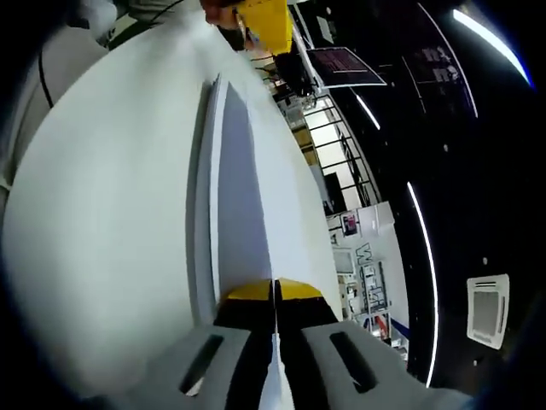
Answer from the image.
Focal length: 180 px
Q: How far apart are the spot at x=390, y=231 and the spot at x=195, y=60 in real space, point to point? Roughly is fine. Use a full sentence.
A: A string stretched from the spot at x=390, y=231 to the spot at x=195, y=60 would measure 564 cm.
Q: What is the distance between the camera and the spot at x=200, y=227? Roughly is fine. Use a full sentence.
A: In camera coordinates, the spot at x=200, y=227 has a depth of 10 cm.
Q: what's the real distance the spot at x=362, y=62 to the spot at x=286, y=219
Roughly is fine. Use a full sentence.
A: The 3D distance between the spot at x=362, y=62 and the spot at x=286, y=219 comes to 69 cm.
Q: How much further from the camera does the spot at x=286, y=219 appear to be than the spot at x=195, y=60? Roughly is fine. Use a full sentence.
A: Compared with the spot at x=195, y=60, the spot at x=286, y=219 is farther from the lens by 15 cm.
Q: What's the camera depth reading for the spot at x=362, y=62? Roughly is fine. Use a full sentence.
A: Along the camera's viewing axis, the spot at x=362, y=62 is 48 cm out.
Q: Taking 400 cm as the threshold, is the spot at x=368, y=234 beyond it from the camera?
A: nope
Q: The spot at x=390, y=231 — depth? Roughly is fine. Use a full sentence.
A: The camera is separated from the spot at x=390, y=231 by 443 cm.
